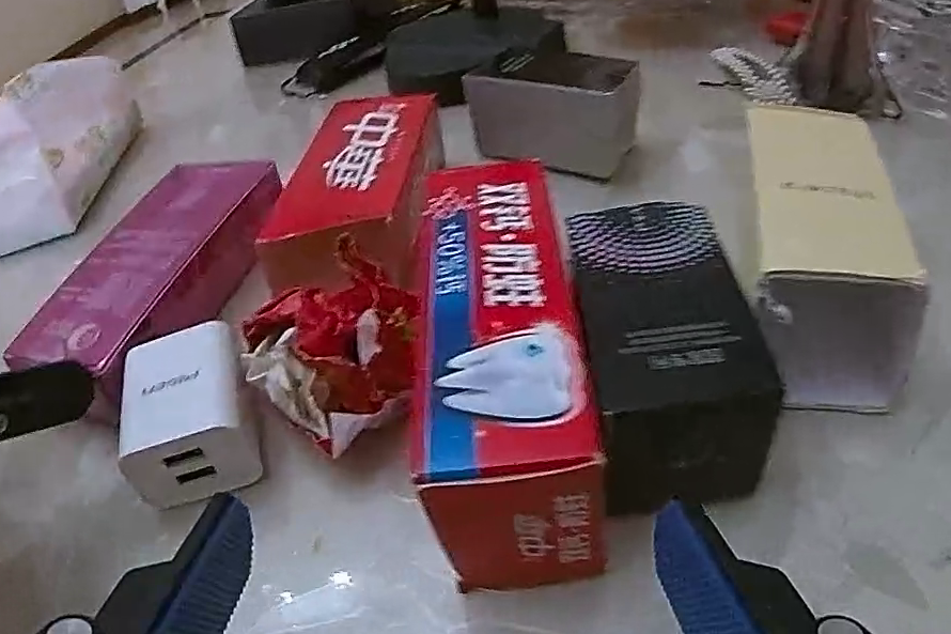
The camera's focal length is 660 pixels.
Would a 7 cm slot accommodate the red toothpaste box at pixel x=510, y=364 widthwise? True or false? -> True
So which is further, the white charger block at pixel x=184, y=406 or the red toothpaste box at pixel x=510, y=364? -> The white charger block is the more distant one.
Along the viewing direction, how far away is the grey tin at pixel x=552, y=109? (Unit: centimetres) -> The depth is 25.0 cm.
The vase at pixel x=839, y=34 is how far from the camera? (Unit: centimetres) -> It's 26.8 cm away.
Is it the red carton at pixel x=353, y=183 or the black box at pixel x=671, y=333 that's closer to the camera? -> It looks like the black box is nearer.
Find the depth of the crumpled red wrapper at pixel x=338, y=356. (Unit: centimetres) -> Roughly 17.1 cm.
